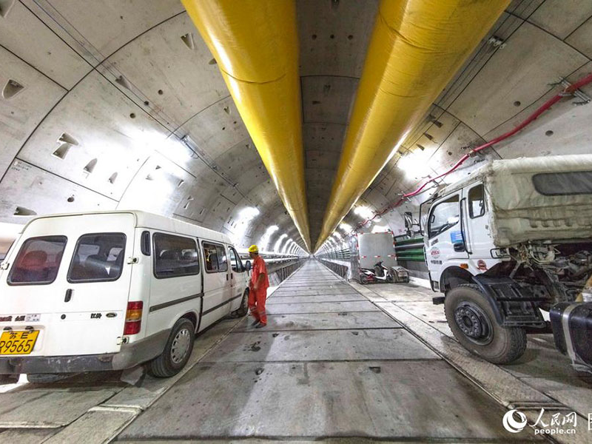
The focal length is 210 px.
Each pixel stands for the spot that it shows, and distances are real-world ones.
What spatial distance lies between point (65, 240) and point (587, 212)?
5732 millimetres

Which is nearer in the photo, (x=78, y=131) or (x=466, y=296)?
(x=466, y=296)

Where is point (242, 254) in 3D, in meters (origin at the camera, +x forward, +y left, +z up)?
(9.28, 2.40, -1.45)

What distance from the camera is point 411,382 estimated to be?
2167 millimetres

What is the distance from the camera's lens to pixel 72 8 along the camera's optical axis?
2.53 meters

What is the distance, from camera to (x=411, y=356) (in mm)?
2705

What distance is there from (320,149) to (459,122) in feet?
12.3

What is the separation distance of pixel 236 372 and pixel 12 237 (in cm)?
378

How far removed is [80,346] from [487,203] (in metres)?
4.61

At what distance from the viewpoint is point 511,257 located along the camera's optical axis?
2.38 meters

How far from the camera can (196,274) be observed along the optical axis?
3095 millimetres

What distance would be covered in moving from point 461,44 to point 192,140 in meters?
4.89

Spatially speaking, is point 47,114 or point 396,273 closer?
point 47,114

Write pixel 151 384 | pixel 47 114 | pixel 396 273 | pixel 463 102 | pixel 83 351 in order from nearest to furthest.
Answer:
pixel 83 351 < pixel 151 384 < pixel 47 114 < pixel 463 102 < pixel 396 273

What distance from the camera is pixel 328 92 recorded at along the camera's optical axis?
4.55 meters

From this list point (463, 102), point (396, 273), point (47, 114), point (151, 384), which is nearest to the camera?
point (151, 384)

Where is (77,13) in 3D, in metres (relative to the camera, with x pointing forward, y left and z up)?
(2.58, 2.68, 2.55)

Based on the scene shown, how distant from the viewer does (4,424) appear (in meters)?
1.84

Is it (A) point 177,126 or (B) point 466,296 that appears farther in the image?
(A) point 177,126

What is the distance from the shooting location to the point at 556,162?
8.10ft

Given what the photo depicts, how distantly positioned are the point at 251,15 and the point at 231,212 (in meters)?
7.52

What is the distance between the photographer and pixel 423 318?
4.15 meters

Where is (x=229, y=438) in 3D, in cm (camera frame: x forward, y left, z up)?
(161, 52, -168)
